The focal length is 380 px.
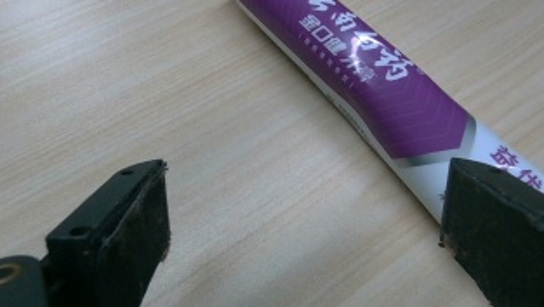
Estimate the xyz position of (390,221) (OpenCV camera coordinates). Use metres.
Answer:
(0.042, 0.024, 0.135)

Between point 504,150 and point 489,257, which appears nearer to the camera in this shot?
point 489,257

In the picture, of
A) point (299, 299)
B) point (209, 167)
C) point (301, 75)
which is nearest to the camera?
point (299, 299)

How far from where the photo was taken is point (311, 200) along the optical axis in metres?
0.138

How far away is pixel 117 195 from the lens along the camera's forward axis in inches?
3.00

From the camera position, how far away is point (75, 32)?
17.8 cm

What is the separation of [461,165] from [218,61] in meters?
0.117

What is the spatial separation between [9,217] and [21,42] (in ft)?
0.289

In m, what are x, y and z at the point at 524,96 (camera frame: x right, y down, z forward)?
(0.112, -0.026, 0.166)

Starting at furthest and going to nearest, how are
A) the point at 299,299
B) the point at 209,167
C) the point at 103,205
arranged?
1. the point at 209,167
2. the point at 299,299
3. the point at 103,205

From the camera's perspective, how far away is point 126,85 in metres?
0.162

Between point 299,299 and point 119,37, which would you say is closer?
point 299,299

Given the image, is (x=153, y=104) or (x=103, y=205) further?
(x=153, y=104)

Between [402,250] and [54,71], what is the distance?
0.526ft

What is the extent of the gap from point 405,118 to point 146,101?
10.3cm

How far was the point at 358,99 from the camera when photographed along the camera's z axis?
0.450 ft

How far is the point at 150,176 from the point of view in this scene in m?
0.086

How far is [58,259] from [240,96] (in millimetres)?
109

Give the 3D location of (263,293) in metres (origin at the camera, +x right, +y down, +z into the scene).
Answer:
(-0.003, 0.045, 0.121)

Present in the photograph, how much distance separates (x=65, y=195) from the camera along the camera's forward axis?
136 mm

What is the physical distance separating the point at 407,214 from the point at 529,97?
85 mm

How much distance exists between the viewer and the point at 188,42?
17.6cm

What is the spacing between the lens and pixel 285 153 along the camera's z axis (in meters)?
0.148
